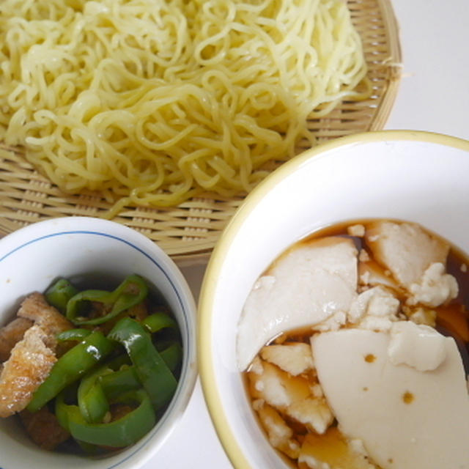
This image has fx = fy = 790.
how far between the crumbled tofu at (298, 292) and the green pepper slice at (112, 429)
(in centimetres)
9.1 cm
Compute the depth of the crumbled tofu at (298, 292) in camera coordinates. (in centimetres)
30.2 cm
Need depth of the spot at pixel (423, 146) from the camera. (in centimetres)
28.4 cm
